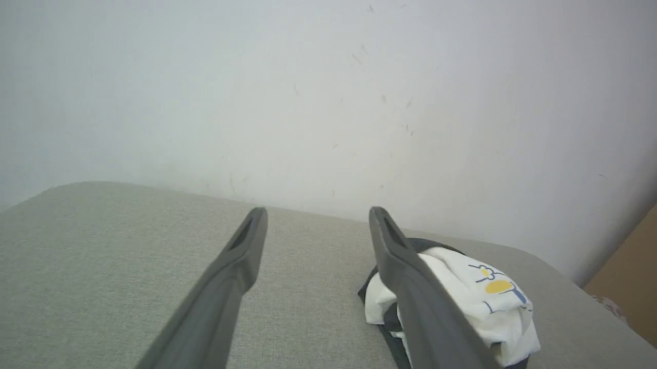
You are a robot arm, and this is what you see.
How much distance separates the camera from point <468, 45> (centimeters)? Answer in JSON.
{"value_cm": 55.1}
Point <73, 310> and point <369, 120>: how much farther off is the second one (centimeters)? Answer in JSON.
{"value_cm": 37.4}
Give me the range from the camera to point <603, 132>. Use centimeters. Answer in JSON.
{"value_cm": 67.5}
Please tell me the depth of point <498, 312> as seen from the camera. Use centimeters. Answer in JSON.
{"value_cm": 21.0}
